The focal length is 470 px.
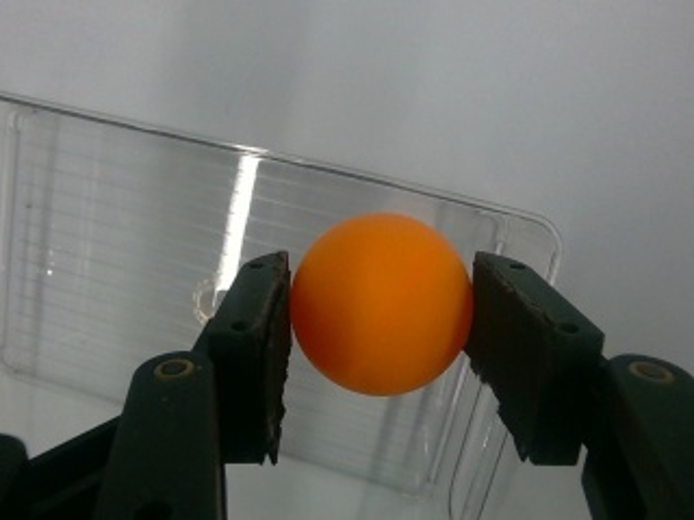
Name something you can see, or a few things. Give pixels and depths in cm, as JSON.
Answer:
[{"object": "orange ball", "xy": [380, 304], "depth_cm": 8.3}]

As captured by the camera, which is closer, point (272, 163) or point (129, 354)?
point (272, 163)

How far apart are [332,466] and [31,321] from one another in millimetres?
191

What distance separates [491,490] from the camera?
0.785 feet

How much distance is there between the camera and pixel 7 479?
0.161 ft

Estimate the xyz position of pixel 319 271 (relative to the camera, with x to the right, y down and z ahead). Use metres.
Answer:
(-0.005, 0.002, 0.090)

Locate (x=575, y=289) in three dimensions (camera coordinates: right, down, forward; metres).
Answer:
(0.104, 0.013, 0.215)

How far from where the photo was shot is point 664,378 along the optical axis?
0.215 ft

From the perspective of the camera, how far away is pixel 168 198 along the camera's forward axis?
23.9 cm

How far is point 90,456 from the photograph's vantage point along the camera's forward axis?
0.062 meters

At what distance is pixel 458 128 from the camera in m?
0.211

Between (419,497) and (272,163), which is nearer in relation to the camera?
(272,163)

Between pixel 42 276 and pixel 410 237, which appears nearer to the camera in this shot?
pixel 410 237

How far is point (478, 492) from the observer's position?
0.790 feet

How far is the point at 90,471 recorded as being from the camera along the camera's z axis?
0.061 metres

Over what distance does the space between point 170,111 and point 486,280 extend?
199 mm

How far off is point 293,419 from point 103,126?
0.182 m
